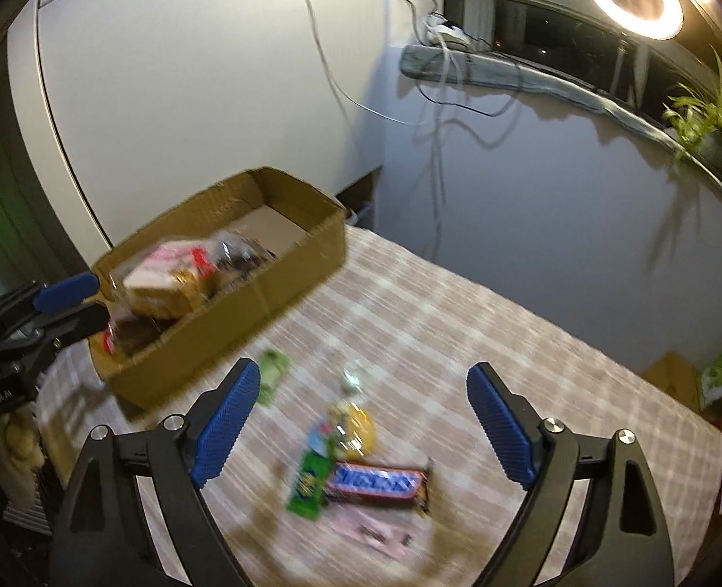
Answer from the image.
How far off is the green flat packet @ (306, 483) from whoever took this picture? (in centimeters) 16.0 cm
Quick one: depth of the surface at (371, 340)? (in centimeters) 23.8 cm
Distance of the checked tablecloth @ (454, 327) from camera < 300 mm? yes
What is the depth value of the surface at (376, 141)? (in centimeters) 63.1 cm
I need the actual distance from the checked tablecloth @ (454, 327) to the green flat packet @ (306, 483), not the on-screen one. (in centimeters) 17.3 cm
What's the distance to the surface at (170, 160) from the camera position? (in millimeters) 284 mm
